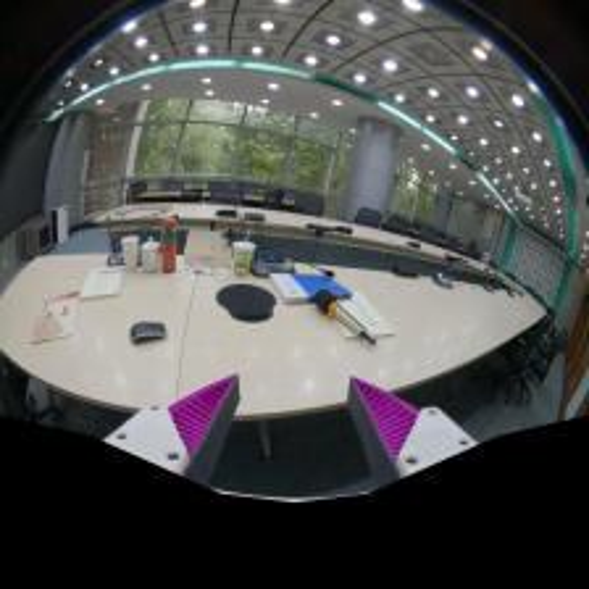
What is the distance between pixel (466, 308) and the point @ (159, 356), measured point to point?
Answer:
1.63 m
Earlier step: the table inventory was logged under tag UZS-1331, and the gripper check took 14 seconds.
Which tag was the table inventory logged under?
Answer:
UZS-1331
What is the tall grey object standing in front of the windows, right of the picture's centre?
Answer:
It is a thick round pillar.
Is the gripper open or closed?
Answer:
Open, with nothing between its fingers
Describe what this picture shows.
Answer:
A fisheye view of a meeting room with a pale curved table holding bottles, cups, papers and a microphone, large windows behind it, and two gripper fingers with purple ridged pads in front.
